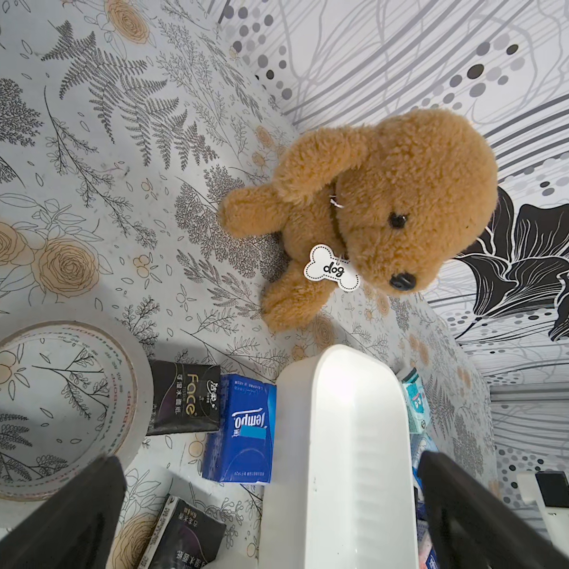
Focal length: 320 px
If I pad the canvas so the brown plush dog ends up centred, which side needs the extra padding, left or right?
Right
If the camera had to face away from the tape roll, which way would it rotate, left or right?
Right
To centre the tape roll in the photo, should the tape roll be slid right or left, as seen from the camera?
Right
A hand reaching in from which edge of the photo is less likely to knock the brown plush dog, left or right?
Left
